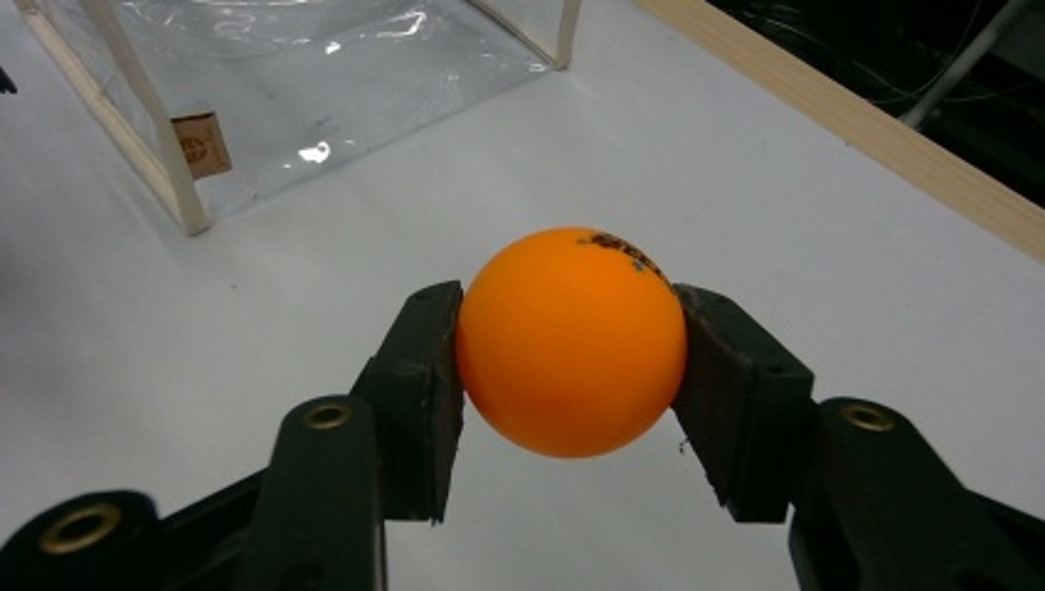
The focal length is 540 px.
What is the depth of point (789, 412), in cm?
6.7
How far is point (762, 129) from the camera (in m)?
0.348
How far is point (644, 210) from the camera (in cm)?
29.5
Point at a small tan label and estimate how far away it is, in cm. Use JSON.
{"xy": [198, 129], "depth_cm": 21.9}
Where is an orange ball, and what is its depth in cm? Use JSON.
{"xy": [570, 326], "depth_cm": 6.7}
